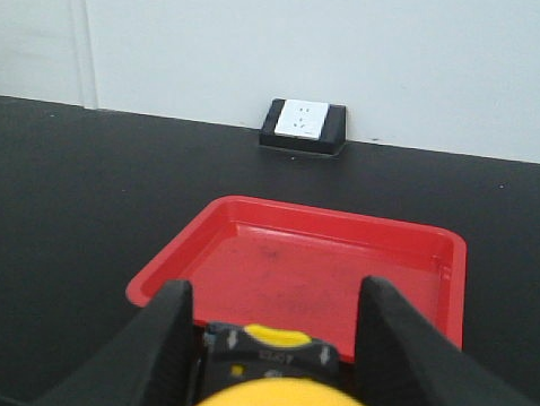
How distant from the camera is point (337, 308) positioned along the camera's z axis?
1.984 ft

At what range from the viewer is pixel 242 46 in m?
1.091

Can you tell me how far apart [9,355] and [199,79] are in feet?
2.419

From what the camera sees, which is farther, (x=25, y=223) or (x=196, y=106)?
(x=196, y=106)

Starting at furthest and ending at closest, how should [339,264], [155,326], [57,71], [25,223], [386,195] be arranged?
[57,71] > [386,195] > [25,223] > [339,264] > [155,326]

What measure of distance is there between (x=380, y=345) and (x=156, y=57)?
1146 millimetres

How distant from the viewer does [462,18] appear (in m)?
0.935

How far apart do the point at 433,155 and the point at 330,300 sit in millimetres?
507

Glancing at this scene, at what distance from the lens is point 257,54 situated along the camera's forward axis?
108.7 cm

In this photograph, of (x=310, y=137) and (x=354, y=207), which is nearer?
(x=354, y=207)

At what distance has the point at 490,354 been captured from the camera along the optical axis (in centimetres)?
54.8

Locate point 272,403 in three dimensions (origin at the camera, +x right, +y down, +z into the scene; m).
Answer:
(0.000, 0.029, 0.083)

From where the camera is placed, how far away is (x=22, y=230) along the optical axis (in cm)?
76.1

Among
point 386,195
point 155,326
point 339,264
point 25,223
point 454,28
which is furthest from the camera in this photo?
point 454,28

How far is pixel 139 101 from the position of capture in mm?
1227

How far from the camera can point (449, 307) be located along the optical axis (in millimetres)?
562

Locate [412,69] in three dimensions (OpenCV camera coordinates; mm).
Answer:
(258, -242, 999)

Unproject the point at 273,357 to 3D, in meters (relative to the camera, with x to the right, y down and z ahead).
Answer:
(0.001, 0.029, 0.107)

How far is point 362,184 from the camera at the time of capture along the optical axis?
0.903m

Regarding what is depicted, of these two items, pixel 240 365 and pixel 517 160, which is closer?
pixel 240 365

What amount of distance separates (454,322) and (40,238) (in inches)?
20.69

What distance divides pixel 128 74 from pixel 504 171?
78.7 centimetres

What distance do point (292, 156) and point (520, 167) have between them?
399mm
